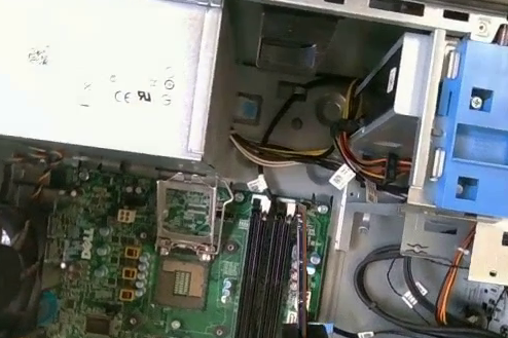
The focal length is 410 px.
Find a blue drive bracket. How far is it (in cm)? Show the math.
Position in the image: (484, 116)
Edges: (470, 213), (497, 45)
Size in the image = sqrt((497 - 470)^2 + (213 - 45)^2) = 170 px
Real size: about 8.2 cm
Distance = focal length * real size / size in the image = 410 * 8.2 / 170 = 19.8 cm
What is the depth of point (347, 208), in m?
0.353
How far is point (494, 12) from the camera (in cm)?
19.6
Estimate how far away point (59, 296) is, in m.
0.348
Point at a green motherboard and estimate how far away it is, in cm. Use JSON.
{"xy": [128, 301], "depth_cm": 35.0}
